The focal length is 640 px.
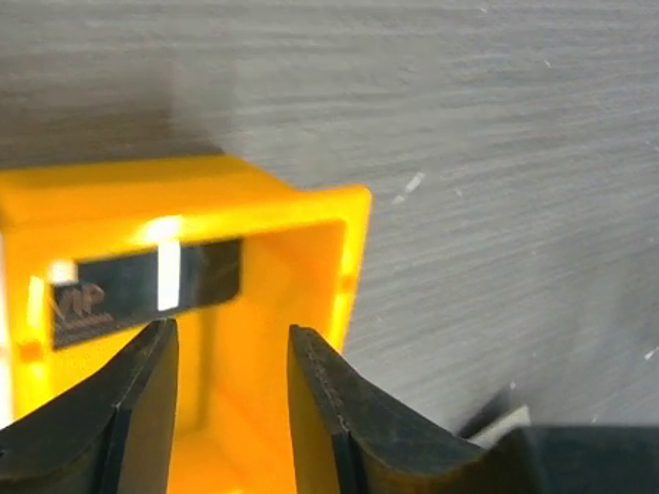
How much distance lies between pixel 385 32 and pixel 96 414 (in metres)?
0.253

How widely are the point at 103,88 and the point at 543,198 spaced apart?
0.308 metres

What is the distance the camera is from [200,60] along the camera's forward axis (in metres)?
0.244

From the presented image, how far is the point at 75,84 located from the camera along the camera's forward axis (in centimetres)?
21.6

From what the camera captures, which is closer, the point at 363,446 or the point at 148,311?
the point at 363,446

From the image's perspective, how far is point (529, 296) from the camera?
0.478 metres

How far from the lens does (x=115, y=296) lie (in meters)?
0.226

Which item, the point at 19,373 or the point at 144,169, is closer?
the point at 19,373

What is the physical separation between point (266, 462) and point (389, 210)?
14.8cm

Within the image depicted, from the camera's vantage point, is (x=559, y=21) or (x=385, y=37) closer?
(x=385, y=37)

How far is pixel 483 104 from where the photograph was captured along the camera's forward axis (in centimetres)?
36.1

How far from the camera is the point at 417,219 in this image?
365 millimetres

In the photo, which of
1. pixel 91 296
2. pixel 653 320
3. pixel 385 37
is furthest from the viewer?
pixel 653 320

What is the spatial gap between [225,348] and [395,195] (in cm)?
12.5

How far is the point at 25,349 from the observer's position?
0.158m

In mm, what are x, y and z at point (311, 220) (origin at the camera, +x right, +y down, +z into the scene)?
(-6, -8, 206)

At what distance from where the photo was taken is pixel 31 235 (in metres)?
0.148

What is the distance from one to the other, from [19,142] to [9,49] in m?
0.032

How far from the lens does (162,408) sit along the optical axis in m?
0.113

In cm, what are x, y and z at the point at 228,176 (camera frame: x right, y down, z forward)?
(-3.9, -2.6, 23.6)

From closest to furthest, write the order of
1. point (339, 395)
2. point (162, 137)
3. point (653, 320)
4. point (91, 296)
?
point (339, 395), point (91, 296), point (162, 137), point (653, 320)

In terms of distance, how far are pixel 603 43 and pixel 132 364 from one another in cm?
38.9

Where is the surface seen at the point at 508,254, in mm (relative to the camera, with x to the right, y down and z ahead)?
(116, 5, 438)
